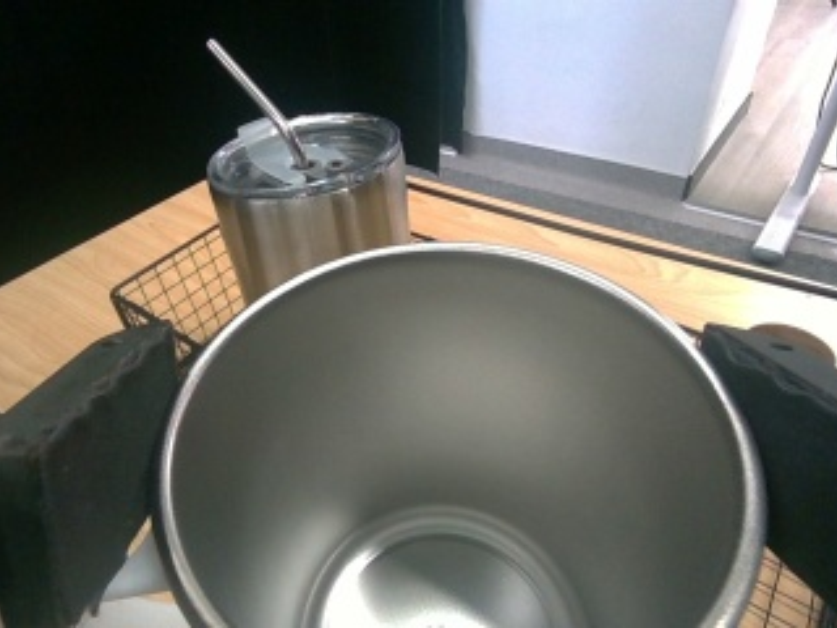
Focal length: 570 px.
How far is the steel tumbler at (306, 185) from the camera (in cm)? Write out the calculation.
Real size ≈ 8.3 cm
Edge pixels: (218, 216), (404, 152)
Size in the image = sqrt((404 - 218)^2 + (216 - 152)^2) = 197 px
Distance = focal length * real size / size in the image = 570 * 8.3 / 197 = 24.0 cm
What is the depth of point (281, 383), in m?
0.10
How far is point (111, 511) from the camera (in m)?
0.07
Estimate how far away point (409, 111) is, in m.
1.51
